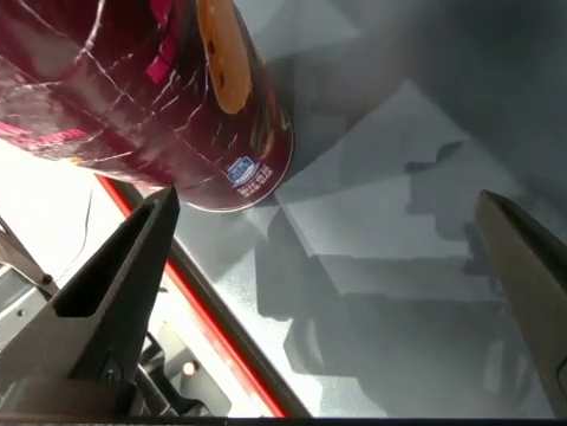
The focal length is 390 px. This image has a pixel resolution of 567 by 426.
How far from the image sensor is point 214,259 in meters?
0.20

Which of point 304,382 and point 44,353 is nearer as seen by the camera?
point 44,353

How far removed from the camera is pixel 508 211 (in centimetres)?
10.5

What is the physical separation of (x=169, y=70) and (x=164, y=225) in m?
0.04

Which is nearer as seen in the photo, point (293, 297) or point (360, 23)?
point (293, 297)

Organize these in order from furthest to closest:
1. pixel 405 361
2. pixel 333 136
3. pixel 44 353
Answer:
1. pixel 333 136
2. pixel 405 361
3. pixel 44 353

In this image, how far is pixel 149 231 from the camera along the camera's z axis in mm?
100

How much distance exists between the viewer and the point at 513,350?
16.9 cm

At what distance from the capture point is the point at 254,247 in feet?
0.64

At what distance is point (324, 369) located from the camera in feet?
0.59

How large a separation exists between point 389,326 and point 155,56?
0.15 meters

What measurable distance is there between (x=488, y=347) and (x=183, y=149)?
0.16 m

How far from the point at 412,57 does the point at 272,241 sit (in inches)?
4.85

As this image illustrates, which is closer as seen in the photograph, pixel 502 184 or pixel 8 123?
pixel 8 123

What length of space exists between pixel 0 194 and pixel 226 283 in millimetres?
396

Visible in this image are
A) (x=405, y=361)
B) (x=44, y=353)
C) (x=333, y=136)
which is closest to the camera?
(x=44, y=353)

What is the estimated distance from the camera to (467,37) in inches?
7.88

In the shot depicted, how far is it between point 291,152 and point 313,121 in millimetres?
23

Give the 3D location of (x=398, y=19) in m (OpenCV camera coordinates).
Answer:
(0.063, -0.106, 0.208)

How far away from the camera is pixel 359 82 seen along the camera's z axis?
0.671ft

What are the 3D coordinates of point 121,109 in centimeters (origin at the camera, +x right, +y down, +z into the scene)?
(-3.5, -2.3, 8.6)

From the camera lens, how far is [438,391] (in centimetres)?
17.0

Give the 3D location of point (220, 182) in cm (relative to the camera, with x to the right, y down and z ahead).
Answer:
(-2.3, -1.1, 14.7)
